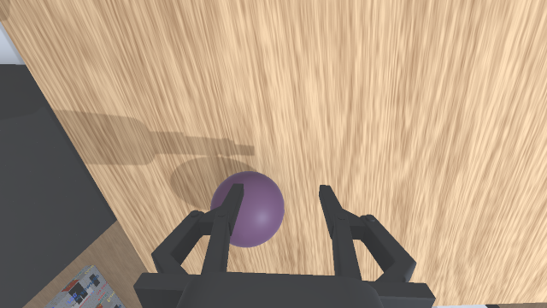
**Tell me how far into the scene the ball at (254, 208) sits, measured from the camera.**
152 millimeters

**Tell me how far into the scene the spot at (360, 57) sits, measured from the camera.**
159 millimeters

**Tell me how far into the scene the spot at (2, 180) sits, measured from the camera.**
381 millimeters

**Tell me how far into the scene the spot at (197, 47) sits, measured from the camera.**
162 millimeters

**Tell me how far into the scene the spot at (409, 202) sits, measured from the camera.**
212 millimeters

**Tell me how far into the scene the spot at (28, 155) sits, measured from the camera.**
423 millimeters

